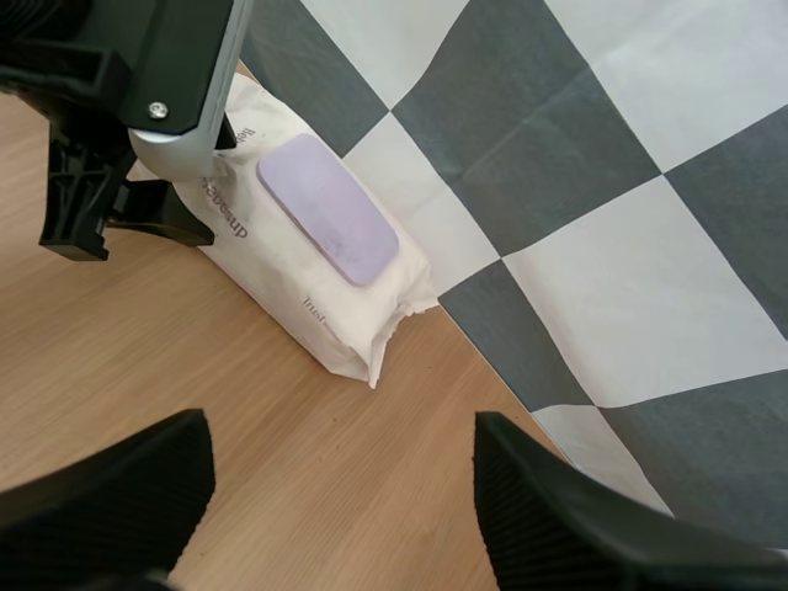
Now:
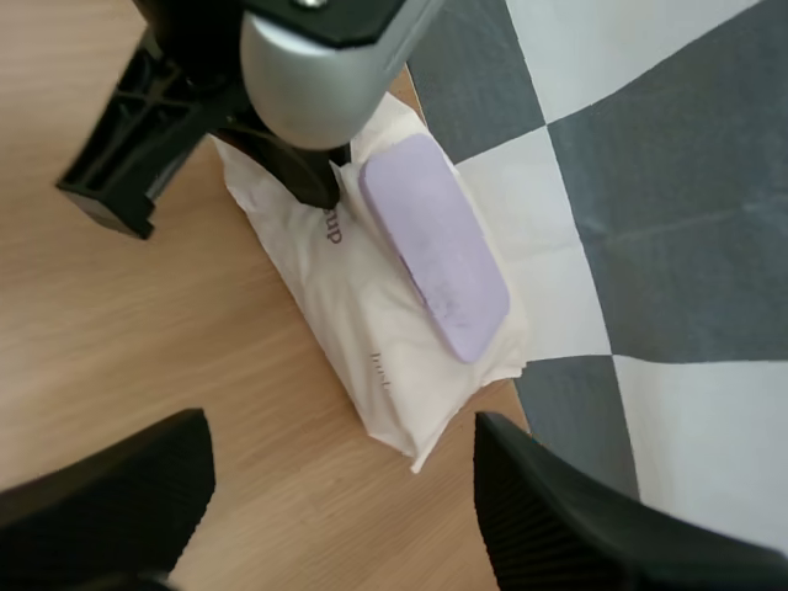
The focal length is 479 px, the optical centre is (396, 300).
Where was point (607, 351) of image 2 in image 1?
[497, 257]
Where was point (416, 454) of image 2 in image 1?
[380, 374]
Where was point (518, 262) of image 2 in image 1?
[412, 218]
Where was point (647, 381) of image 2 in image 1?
[527, 265]
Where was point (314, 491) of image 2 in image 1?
[319, 433]
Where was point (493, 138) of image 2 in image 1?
[358, 134]
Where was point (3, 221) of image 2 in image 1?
[24, 308]
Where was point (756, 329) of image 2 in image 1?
[566, 198]
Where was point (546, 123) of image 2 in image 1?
[389, 110]
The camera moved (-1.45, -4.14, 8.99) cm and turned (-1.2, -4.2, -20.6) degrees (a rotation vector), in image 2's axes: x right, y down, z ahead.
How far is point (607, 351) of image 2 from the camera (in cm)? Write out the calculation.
Same point in image 1: (497, 257)
Lens distortion: small
Without the rotation = (497, 257) rotated by (1.2, 4.2, 20.6) degrees = (544, 292)
Shift in x = 544 - 607 = -63 px
Pixels from centre = 544 - 396 = 148 px
Depth = (focal length × move right - pixels from centre × move ahead) / shift = (479 × (-1.45) - 148 × 8.99) / (-63) = (-694.55 - 1330.52) / (-63) = -2025.07 / (-63) = 32.1 cm
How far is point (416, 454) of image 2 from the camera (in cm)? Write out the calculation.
Same point in image 1: (380, 374)
Lens distortion: small
Without the rotation = (380, 374) rotated by (1.2, 4.2, 20.6) degrees = (391, 360)
Shift in y = 360 - 454 = -94 px
Pixels from centre = 360 - 300 = 60 px
Depth = (focal length × move down - pixels from centre × move ahead) / shift = (479 × (-4.14) - 60 × 8.99) / (-94) = (-1983.06 - 539.4) / (-94) = -2522.46 / (-94) = 26.8 cm
